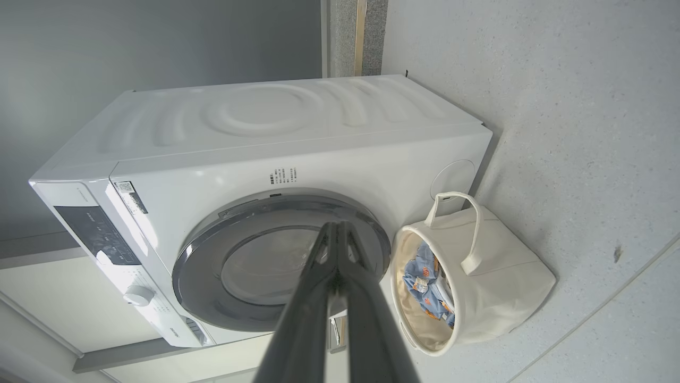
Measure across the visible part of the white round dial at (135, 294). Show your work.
Real size ~ 4.9 cm
Edges: (126, 292), (151, 299)
Size in pixels = sqrt((151 - 126)**2 + (299 - 292)**2) = 26 px
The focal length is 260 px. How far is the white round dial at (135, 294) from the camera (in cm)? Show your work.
Depth = focal length * real size / size in pixels = 260 * 4.9 / 26 = 49.0 cm
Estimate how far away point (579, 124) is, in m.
0.326
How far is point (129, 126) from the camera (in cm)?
47.3
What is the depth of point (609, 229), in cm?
30.7
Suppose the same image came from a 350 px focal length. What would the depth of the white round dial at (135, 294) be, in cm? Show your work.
Depth = focal length * real size / size in pixels = 350 * 4.9 / 26 = 66.0 cm
